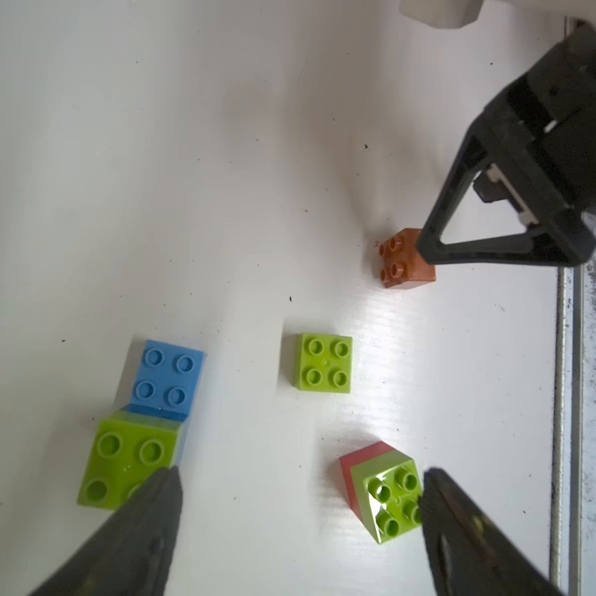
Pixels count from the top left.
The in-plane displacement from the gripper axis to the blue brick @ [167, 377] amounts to 71 mm to the left and 28 mm down.
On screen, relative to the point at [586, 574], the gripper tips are higher.
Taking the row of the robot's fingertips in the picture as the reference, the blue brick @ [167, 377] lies above it.
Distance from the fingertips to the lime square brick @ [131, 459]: 80 mm.
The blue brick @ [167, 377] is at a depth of 177 mm.
